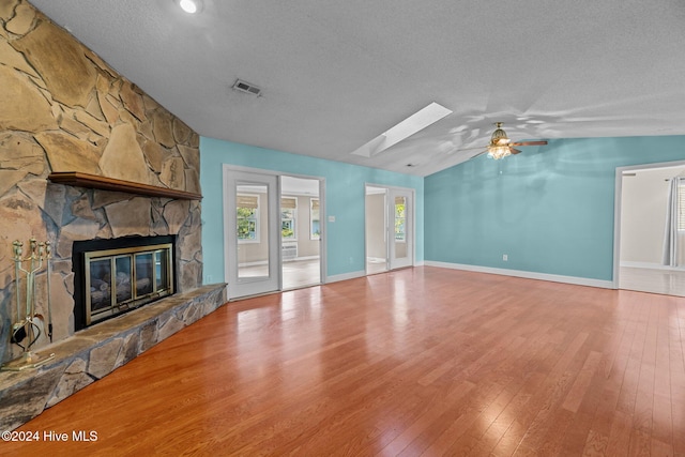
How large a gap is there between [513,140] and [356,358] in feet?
18.0

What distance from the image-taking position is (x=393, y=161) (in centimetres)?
637

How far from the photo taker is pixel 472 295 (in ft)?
15.7

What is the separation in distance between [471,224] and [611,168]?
2.73 metres

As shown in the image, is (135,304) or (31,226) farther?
(135,304)

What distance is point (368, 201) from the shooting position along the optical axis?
9062 mm

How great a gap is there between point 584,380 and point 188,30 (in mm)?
4135

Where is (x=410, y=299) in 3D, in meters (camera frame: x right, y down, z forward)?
(1.07, 1.11, 4.62)

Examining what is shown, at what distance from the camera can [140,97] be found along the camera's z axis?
309 centimetres

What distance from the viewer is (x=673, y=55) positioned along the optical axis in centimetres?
243

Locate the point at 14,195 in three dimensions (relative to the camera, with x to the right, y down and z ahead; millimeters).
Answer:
(-2228, -225, 1987)

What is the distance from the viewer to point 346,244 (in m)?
6.16

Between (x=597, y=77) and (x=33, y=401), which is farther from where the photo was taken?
(x=597, y=77)

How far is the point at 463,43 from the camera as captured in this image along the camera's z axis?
8.18ft

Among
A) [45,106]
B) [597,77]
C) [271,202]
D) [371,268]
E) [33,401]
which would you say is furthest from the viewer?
[371,268]

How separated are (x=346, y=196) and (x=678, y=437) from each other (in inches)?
204

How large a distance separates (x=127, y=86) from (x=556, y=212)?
7184 millimetres

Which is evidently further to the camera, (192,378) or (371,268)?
(371,268)

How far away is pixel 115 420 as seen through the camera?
1.81m

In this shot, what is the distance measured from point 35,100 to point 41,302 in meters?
1.46

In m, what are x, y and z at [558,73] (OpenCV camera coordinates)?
(2.10, -1.51, 2.85)

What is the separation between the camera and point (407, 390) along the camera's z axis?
2117mm

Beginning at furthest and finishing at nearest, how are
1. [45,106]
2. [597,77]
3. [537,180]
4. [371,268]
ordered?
1. [371,268]
2. [537,180]
3. [597,77]
4. [45,106]
